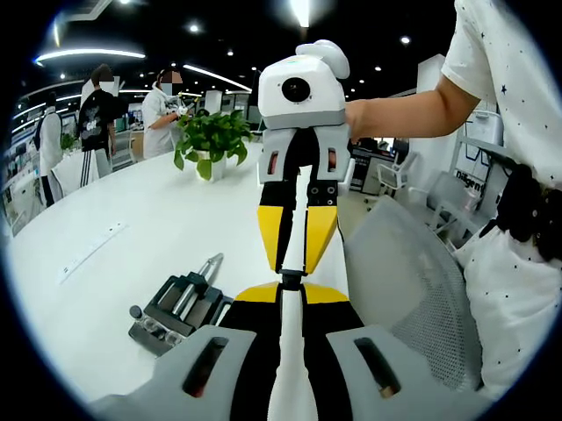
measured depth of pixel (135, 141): 2.62m.
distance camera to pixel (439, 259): 0.20m.
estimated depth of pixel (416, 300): 0.20m.
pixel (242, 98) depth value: 4.47m.
